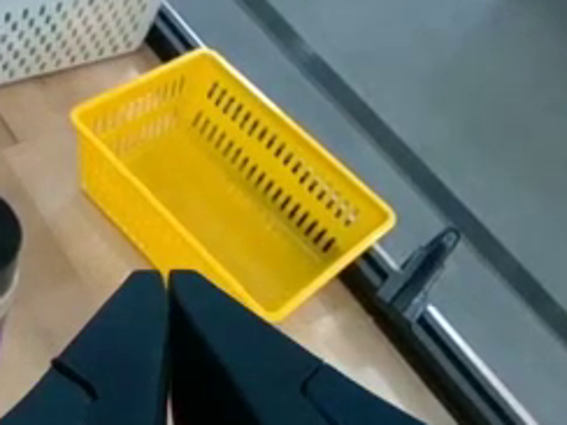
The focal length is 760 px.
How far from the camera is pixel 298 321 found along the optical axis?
0.43 m

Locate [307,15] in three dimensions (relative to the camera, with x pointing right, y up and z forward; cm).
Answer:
(5.8, 53.6, 211.0)

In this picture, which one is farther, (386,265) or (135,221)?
(386,265)

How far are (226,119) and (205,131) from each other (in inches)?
0.72

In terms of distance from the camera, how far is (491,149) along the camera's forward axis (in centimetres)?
202.8

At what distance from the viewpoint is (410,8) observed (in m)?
2.31

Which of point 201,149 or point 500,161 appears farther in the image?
point 500,161

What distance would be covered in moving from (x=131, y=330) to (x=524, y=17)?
8.456 feet

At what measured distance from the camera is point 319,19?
83.24 inches

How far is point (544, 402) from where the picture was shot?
1.59 m

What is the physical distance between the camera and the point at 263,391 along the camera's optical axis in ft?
0.24

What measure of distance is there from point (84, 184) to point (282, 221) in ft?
0.39

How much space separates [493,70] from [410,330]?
6.355 ft

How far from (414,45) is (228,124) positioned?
5.984 ft

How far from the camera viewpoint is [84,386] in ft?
0.23

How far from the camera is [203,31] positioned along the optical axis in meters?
1.91

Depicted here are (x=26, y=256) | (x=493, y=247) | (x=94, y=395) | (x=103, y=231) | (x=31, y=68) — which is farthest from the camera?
(x=493, y=247)

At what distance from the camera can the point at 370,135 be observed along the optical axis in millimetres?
1890

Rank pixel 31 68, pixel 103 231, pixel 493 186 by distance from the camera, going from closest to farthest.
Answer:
pixel 103 231 → pixel 31 68 → pixel 493 186

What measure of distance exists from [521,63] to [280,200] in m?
2.01

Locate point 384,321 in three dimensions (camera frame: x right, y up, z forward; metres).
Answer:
(0.053, -0.060, 0.448)

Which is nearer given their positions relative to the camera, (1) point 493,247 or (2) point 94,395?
(2) point 94,395

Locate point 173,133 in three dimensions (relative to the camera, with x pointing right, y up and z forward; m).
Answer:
(-0.069, 0.049, 0.469)
